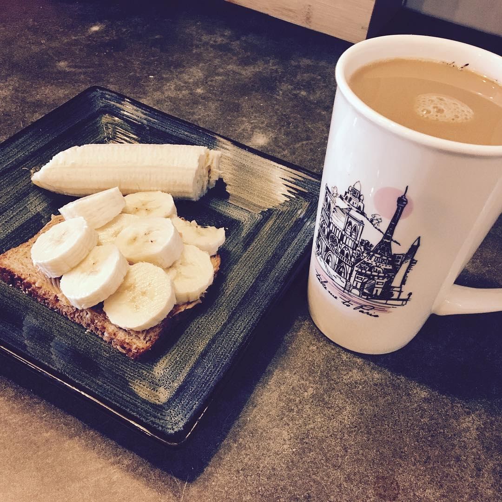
Input: Let me check the distance from point (201,166) to the peeled banana @ (131,169). (Unit: cm)
Output: 3 centimetres.
Input: Compute the depth of the peeled banana @ (131,169) in camera coordinates.
A: 23 centimetres
B: 88 centimetres
C: 56 centimetres
D: 36 centimetres
Output: D
Input: What is the distance between the camera and point (201,166)?
A: 22 centimetres
B: 36 centimetres
Output: B
Input: Depth of the banana slice @ (141,298) from the viewer?
A: 31 centimetres
B: 50 centimetres
Output: A
Input: Along the viewing direction, how far away is point (336,184)?
A: 13 centimetres
B: 26 centimetres
Output: B
Input: What distance is point (455,134) from the camera at?
A: 25 centimetres
B: 48 centimetres
Output: A
Input: depth of point (383,262)
A: 75 centimetres
B: 45 centimetres
C: 27 centimetres
Output: C
